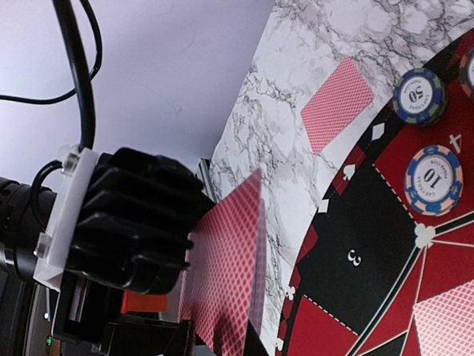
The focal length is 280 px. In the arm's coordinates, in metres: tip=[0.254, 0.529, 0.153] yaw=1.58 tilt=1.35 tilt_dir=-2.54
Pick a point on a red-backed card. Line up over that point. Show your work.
Red-backed card: at (344, 94)
Going straight down, the gripper lands at: (220, 330)
Offset right in the picture ≈ 0.000 m
Offset up in the picture ≈ 0.186 m
Picture right, in the arm's axes = (cos(yaw), sin(yaw)) = (cos(1.58), sin(1.58)) = (-0.009, 1.000)
Picture up, in the arm's axes = (-sin(yaw), cos(yaw)) = (-1.000, -0.009)
Move = offset right · picture right + offset up · picture up = 0.000 · (-0.009, 1.000) + 0.186 · (-1.000, -0.009) = (-0.186, -0.002) m
New position = tip + move = (0.254, 0.529) + (-0.186, -0.002) = (0.068, 0.527) m
Distance to move = √((-0.186)² + (-0.002)²) = 0.186 m
Lined up to begin with (within 0.02 m)? 0.186 ≥ 0.02, so no
